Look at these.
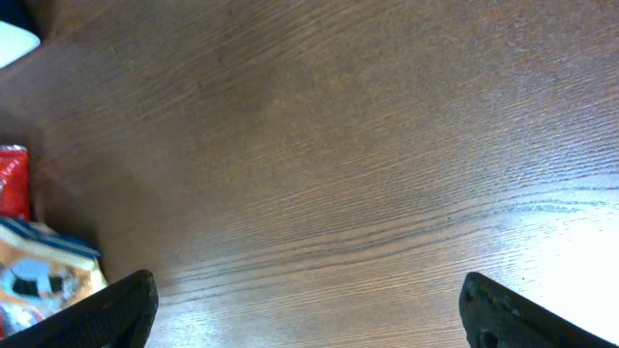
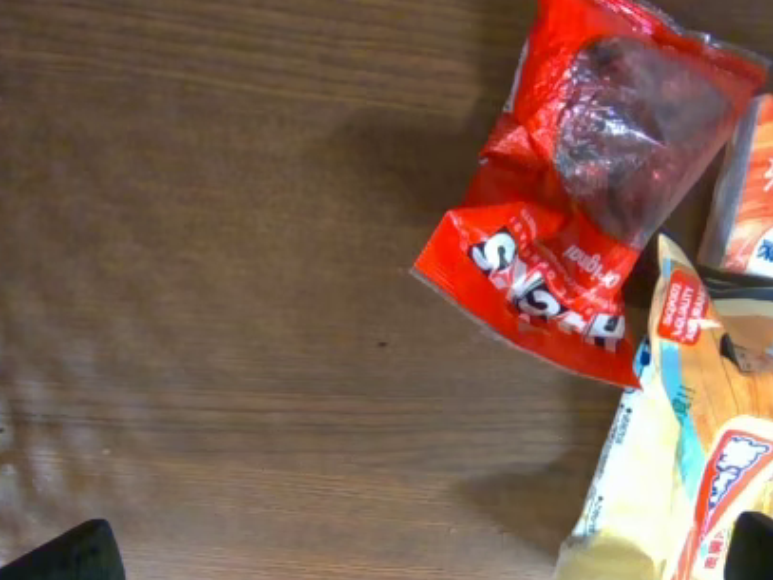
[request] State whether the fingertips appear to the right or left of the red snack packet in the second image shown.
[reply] left
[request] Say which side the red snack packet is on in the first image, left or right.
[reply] left
